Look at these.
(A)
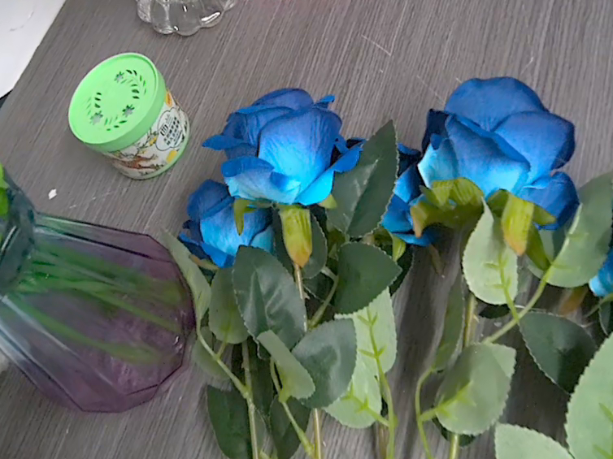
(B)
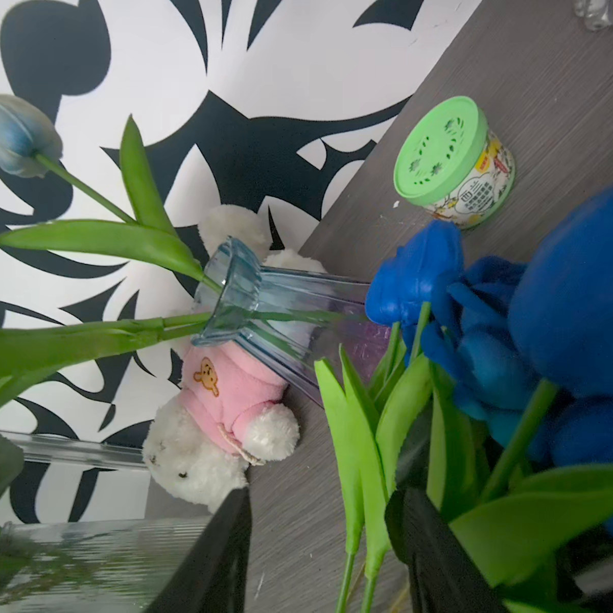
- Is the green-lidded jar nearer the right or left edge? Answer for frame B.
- Right.
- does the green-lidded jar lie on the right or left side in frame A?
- Left.
